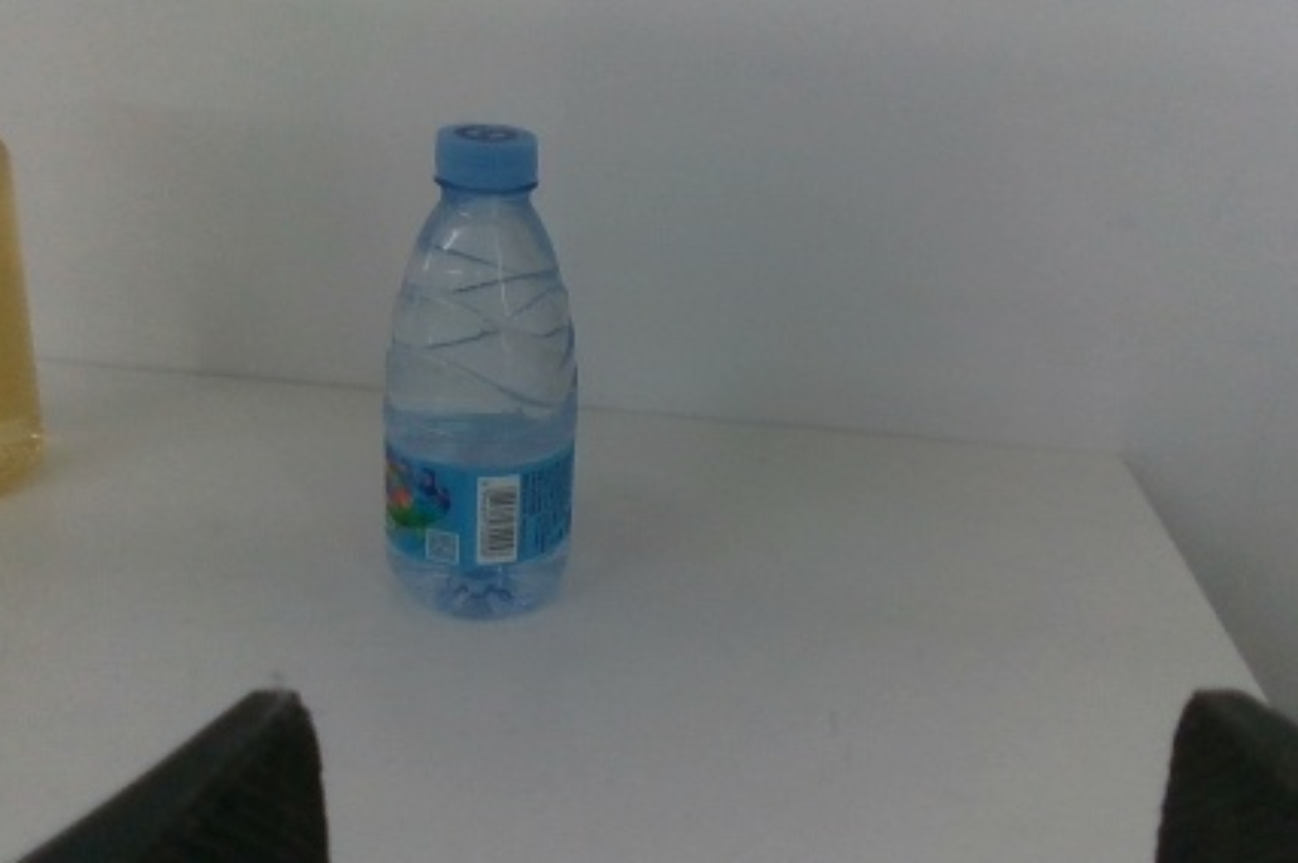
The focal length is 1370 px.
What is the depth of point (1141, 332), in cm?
63.8
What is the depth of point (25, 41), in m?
0.595
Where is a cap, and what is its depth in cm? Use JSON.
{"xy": [484, 153], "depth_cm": 42.3}
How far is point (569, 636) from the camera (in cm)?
47.6
